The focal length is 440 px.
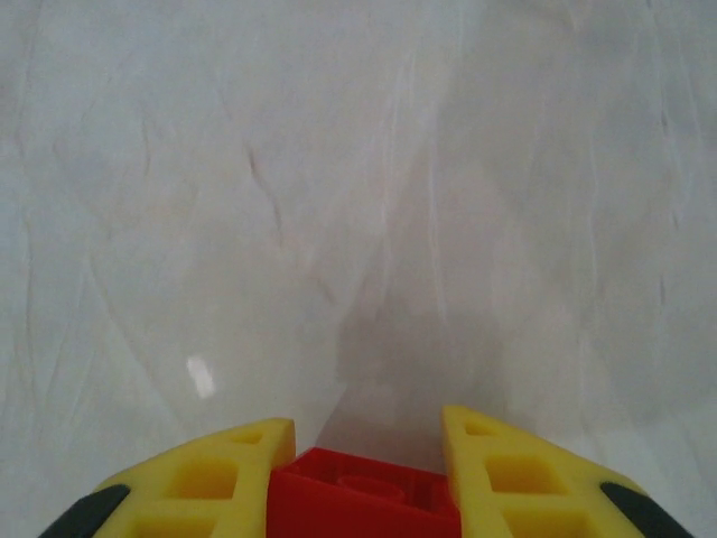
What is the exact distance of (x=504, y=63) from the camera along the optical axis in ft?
0.363

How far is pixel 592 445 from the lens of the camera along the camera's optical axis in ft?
0.299

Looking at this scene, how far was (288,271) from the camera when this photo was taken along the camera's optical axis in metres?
0.110

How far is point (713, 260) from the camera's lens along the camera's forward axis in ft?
0.307

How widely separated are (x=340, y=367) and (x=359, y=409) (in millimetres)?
11

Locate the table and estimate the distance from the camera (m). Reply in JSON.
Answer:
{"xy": [337, 168], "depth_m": 0.113}

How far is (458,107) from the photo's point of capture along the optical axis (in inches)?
4.36

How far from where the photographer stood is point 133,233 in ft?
0.395

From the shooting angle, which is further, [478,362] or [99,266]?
[99,266]

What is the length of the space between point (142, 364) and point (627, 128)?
13.2 centimetres

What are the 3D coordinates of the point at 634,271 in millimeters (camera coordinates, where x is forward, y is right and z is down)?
(96, 62, 0)

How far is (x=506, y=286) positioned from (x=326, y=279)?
0.042m

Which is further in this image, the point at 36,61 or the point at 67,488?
the point at 36,61

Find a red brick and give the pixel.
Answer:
(364, 493)

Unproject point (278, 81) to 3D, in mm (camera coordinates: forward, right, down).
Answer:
(122, -21, -52)

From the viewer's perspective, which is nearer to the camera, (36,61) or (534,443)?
(534,443)

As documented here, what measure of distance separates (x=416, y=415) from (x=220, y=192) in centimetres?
7.6

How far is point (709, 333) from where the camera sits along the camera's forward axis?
9.1 centimetres

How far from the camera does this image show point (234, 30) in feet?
0.418
